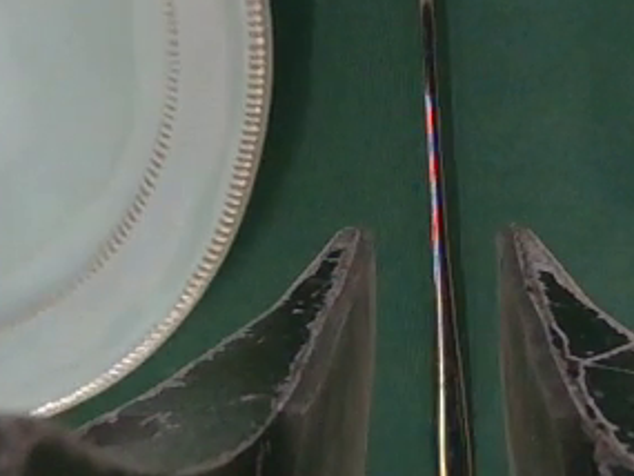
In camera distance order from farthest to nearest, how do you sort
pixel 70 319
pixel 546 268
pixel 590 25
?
pixel 70 319 → pixel 590 25 → pixel 546 268

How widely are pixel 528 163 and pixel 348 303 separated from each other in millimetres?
154

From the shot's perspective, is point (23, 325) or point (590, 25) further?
point (23, 325)

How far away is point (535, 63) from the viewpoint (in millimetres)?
250

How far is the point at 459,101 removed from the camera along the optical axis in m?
0.257

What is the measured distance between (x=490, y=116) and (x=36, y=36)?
12.8 centimetres

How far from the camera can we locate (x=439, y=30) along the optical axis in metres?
0.254

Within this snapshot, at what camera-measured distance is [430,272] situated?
0.268 m

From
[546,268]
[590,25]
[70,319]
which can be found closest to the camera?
[546,268]

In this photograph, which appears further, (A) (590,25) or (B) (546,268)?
(A) (590,25)

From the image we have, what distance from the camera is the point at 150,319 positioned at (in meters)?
0.274

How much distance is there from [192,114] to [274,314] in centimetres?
16.3

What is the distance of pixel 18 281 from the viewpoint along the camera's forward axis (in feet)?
0.953

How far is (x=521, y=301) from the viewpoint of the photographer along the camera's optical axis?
11.1 cm

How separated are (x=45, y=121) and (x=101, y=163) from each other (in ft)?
0.066

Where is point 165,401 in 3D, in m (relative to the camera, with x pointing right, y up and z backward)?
(-0.013, -0.014, -0.087)

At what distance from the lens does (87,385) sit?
0.282 meters

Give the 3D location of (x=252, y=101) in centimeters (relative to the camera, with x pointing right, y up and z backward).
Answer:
(-1.6, 3.6, -25.3)

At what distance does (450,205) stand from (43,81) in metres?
0.119

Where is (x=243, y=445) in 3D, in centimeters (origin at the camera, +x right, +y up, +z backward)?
(-0.5, -1.5, -7.2)

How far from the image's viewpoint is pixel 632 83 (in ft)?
0.804

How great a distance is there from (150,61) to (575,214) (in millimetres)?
123
